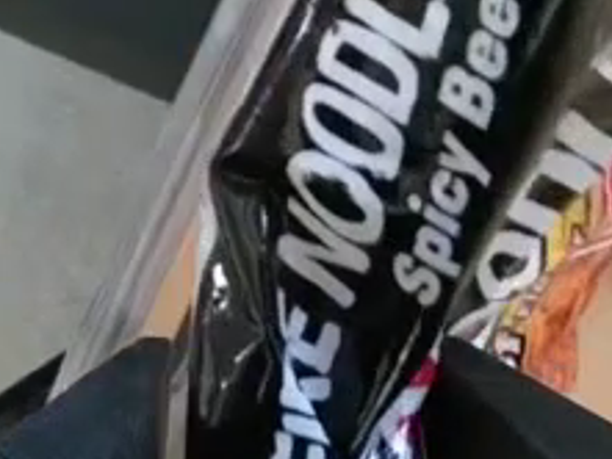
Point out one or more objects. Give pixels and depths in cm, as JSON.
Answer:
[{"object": "dark purple-black Maruchan packet", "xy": [450, 67], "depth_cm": 7.9}]

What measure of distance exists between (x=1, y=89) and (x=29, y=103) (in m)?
0.042

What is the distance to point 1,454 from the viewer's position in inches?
2.84

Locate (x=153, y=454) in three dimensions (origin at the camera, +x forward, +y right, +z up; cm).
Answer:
(8.8, -1.5, -2.2)

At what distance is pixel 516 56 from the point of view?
0.080m

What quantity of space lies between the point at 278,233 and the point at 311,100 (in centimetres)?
1.2

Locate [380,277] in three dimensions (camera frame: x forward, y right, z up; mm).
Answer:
(82, 6, -4)

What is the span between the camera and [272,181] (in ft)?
0.262

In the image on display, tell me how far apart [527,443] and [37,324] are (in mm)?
1101

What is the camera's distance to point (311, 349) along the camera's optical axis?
0.082m

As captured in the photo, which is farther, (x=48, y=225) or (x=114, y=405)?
(x=48, y=225)

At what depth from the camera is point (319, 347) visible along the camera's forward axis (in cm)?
8.2

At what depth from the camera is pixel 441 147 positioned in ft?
0.264

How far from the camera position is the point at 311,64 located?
0.258 ft

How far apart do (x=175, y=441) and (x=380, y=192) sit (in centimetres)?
3.1

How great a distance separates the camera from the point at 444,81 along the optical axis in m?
0.079
